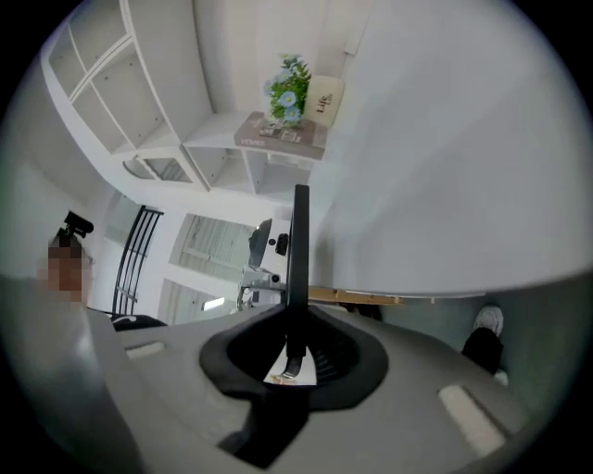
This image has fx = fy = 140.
Subtracting the depth of the spot at column 303, row 108 from that of the spot at column 215, row 222 gives 265 cm.
In this image, the depth of the spot at column 263, row 123 is roughly 38 cm.
The spot at column 295, row 234 appears at a camera distance of 12 cm.
Between the spot at column 254, row 253 and the spot at column 259, row 212, the one that comes first in depth is the spot at column 254, row 253.
Along the camera's viewing axis, the spot at column 303, row 130 is 39 cm out.
The spot at column 303, row 130 lies at a distance from the spot at column 303, row 108 of about 13 cm.
